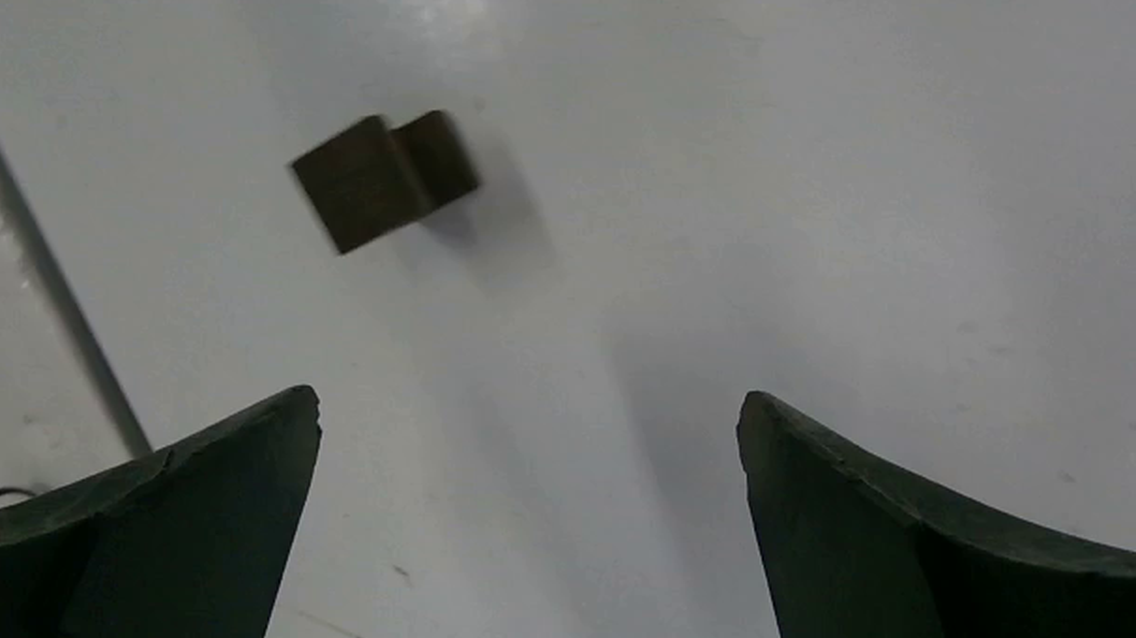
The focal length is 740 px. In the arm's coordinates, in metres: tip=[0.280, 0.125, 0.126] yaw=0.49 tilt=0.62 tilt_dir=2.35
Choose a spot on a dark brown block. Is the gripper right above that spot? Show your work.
Dark brown block: pixel (384, 180)
Going straight down, the gripper lands at: (605, 275)
Gap right in the picture ≈ -0.054 m
Gap up in the picture ≈ 0.039 m
Picture right, in the arm's axes = (cos(yaw), sin(yaw)) = (cos(0.49), sin(0.49)) = (0.882, 0.471)
Picture up, in the arm's axes = (-sin(yaw), cos(yaw)) = (-0.471, 0.882)
Move = gap right · picture right + gap up · picture up = -0.054 · (0.882, 0.471) + 0.039 · (-0.471, 0.882) = (-0.066, 0.009) m
Goal = tip + move = (0.280, 0.125) + (-0.066, 0.009) = (0.214, 0.134) m
Distance to move = √((-0.066)² + 0.009²) = 0.067 m
Lined up (within 0.02 m)? 0.067 ≥ 0.02, so no
